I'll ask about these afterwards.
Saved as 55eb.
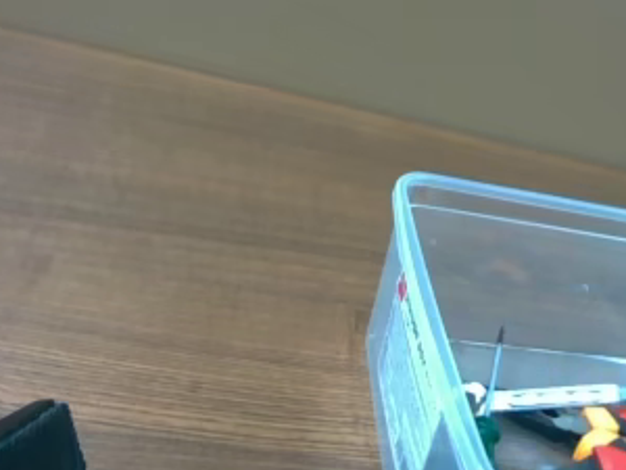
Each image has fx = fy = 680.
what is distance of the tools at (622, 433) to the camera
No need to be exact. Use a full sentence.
Along the camera's viewing axis, the tools at (622, 433) is 0.32m out.
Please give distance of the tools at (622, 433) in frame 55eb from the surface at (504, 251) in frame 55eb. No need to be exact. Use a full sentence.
As the crow flies, the tools at (622, 433) in frame 55eb to the surface at (504, 251) in frame 55eb is 0.11m.
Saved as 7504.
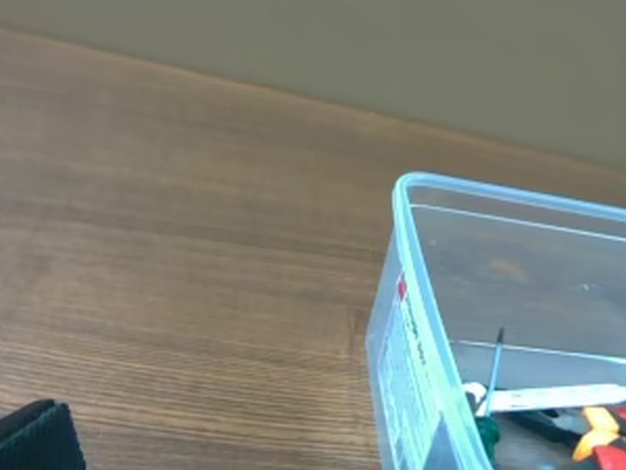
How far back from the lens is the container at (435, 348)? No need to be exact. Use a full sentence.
The range from the camera to the container at (435, 348) is 0.23m.
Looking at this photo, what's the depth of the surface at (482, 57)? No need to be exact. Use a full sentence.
Looking through the camera, the surface at (482, 57) is about 0.59m away.
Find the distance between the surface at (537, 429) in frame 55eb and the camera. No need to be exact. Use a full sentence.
The surface at (537, 429) in frame 55eb is at a depth of 0.33m.
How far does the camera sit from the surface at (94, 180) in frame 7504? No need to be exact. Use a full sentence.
The distance from the camera to the surface at (94, 180) in frame 7504 is 0.43m.
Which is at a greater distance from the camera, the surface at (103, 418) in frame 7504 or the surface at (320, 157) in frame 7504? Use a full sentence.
Of the surface at (103, 418) in frame 7504 and the surface at (320, 157) in frame 7504, the more distant from the viewpoint is the surface at (320, 157) in frame 7504.
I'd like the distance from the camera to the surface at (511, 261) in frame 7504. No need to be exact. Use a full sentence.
The camera is separated from the surface at (511, 261) in frame 7504 by 0.35m.
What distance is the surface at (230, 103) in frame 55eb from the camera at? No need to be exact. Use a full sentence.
The z-distance from the camera to the surface at (230, 103) in frame 55eb is 0.57m.
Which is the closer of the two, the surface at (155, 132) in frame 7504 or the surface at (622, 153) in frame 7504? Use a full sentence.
Checking the surface at (155, 132) in frame 7504 against the surface at (622, 153) in frame 7504, the one with less depth is the surface at (155, 132) in frame 7504.
